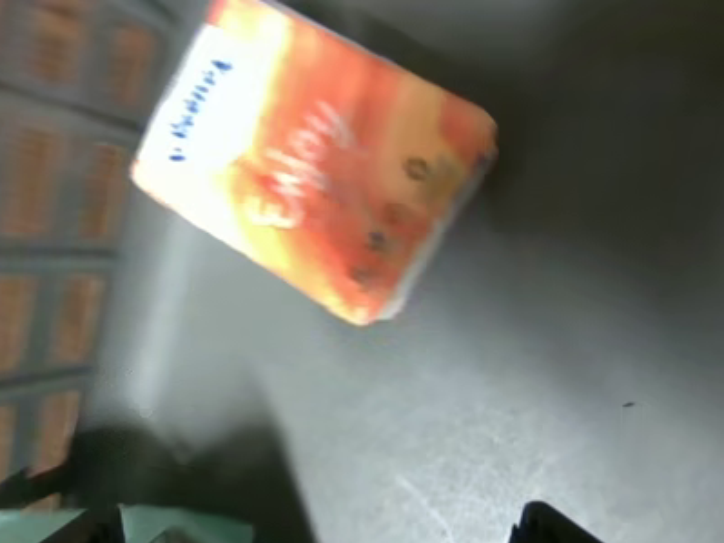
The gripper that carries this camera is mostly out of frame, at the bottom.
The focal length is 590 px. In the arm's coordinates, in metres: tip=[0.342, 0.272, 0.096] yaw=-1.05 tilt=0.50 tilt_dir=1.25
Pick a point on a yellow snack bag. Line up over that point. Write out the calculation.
Yellow snack bag: pixel (316, 155)
Where the gripper would land: (400, 427)
Error right in the image ≈ -0.014 m
Error up in the image ≈ 0.068 m
Image right, in the arm's axes = (cos(yaw), sin(yaw)) = (cos(-1.05), sin(-1.05)) = (0.498, -0.867)
Image up, in the arm's axes = (-sin(yaw), cos(yaw)) = (0.867, 0.498)
Move = error right * image right + error up * image up = -0.014 * (0.498, -0.867) + 0.068 * (0.867, 0.498) = (0.052, 0.046) m
Target = tip + move = (0.342, 0.272) + (0.052, 0.046) = (0.394, 0.318) m
Distance to move = sqrt(0.052^2 + 0.046^2) = 0.069 m
Already lined up (within 0.02 m)? 0.069 >= 0.02, so no
